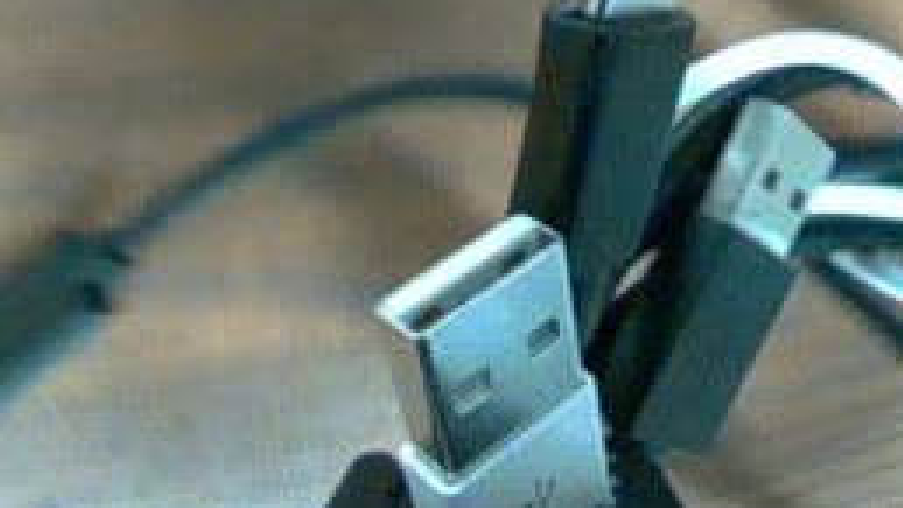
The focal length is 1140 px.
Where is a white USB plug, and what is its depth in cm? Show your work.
Position in the image: (498, 457)
Endpoints: (410, 440), (598, 397)
Span in the image = √((598 - 410)² + (440 - 397)²) = 193 px
True span ≈ 1.4 cm
Depth = focal length · true span / span in the image = 1140 · 1.4 / 193 = 8.3 cm
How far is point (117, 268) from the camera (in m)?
0.17
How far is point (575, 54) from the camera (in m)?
0.10
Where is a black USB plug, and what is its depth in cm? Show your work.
Position in the image: (617, 33)
Endpoints: (534, 107), (665, 130)
Span in the image = √((665 - 534)² + (130 - 107)²) = 133 px
True span ≈ 1.2 cm
Depth = focal length · true span / span in the image = 1140 · 1.2 / 133 = 10.3 cm
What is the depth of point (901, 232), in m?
0.19
